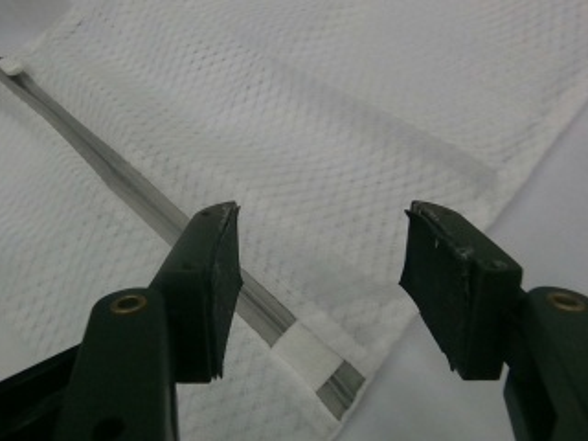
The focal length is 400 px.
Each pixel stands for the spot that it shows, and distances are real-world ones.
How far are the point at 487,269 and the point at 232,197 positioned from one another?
136 mm

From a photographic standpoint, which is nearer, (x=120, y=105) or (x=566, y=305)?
(x=566, y=305)

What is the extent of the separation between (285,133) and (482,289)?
0.151 meters

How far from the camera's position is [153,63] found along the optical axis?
0.241 m

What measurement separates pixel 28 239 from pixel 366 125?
17.6cm

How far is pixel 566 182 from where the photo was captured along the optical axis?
0.174 m

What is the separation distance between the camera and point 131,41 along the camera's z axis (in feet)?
0.827

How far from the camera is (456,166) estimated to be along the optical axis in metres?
0.182

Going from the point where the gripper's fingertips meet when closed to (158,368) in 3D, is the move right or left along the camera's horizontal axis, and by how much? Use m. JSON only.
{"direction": "left", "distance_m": 0.029}

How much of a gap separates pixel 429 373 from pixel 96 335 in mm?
123

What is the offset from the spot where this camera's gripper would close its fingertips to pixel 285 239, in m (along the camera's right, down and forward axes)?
(-0.014, 0.002, 0.064)

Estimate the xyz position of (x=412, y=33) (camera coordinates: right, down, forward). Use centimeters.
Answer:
(6.7, -10.5, 22.3)

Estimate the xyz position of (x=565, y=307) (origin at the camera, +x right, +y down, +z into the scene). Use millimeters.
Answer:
(45, 14, 65)

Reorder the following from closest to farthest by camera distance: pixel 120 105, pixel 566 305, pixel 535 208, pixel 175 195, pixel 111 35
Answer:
pixel 566 305 → pixel 535 208 → pixel 175 195 → pixel 120 105 → pixel 111 35

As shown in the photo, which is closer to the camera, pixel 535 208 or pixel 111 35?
pixel 535 208

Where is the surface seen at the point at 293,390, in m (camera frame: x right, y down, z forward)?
(0.000, 0.063, 0.149)

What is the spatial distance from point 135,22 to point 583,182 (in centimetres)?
27.0

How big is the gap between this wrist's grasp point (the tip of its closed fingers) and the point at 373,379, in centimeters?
6.5

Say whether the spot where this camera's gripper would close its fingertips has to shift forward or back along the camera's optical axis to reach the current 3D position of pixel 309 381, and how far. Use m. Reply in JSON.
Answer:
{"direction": "forward", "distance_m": 0.037}

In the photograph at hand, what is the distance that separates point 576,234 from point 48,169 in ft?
0.844

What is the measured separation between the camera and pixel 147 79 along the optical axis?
0.776 feet

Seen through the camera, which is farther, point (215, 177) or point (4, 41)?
point (4, 41)

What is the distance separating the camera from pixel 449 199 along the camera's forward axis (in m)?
0.175

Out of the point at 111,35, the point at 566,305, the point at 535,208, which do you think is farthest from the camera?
the point at 111,35

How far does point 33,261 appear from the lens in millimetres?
191

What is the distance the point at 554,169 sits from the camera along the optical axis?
178 millimetres

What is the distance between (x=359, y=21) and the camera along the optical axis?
23.3 cm
